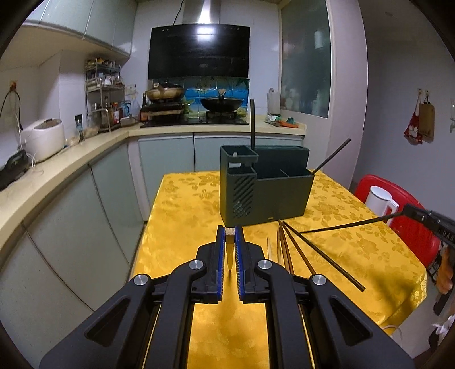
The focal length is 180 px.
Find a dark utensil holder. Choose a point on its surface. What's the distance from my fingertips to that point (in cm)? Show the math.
Where the fingertips would meet: at (226, 234), depth ≈ 13.1 cm
Dark utensil holder: at (266, 183), depth ≈ 34.4 cm
Ahead = object depth - fingertip depth = 34.4 - 13.1 = 21.3 cm
Right of the fingertips ≈ 7.8 cm
Down from the fingertips ≈ -4.4 cm
Straight-line distance = √(ahead² + right² + down²) = √(21.3² + 7.8² + (-4.4)²) = 23.1 cm
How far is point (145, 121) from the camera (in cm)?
128.2
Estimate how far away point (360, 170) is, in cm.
193.5
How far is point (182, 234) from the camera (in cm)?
35.6
